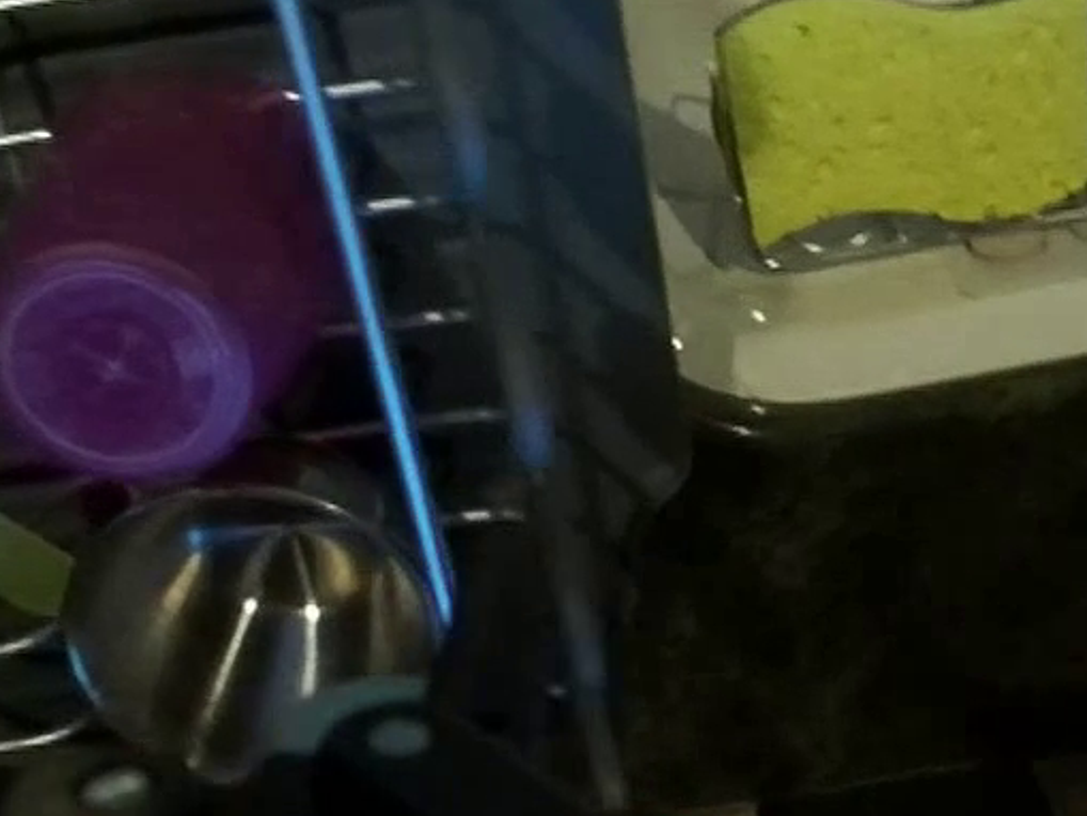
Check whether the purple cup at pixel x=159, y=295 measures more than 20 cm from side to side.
no
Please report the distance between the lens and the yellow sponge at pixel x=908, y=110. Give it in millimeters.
The yellow sponge at pixel x=908, y=110 has a depth from the camera of 493 mm.
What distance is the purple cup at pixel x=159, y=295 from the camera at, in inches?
The range from the camera to the purple cup at pixel x=159, y=295 is 11.9 in.
